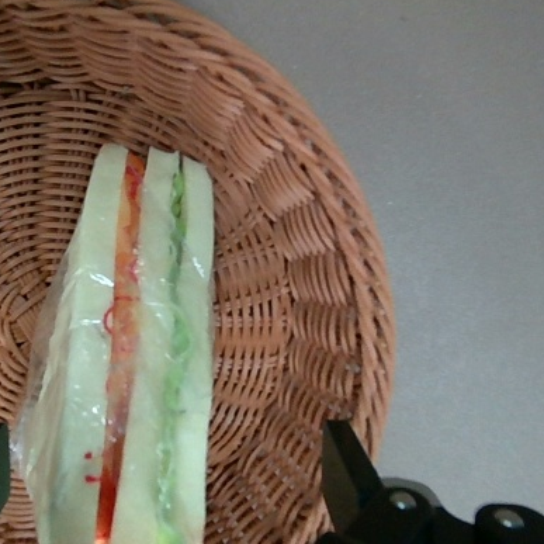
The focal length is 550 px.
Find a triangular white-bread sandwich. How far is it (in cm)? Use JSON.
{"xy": [114, 453], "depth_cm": 18.9}
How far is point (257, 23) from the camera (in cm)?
25.3
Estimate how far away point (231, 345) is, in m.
0.251
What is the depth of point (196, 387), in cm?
20.5
